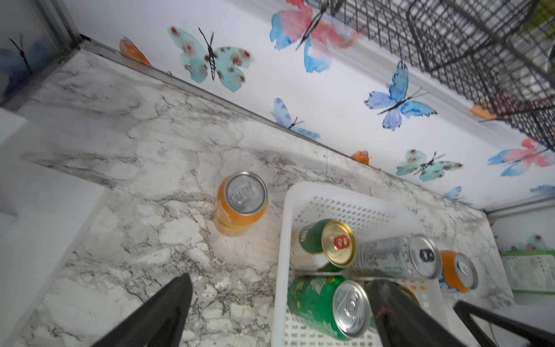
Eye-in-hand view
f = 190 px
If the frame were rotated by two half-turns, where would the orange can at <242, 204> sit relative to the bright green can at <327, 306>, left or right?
left
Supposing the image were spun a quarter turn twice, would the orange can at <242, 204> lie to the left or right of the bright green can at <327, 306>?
right
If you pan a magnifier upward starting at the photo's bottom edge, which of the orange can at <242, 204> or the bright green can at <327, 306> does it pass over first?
the bright green can
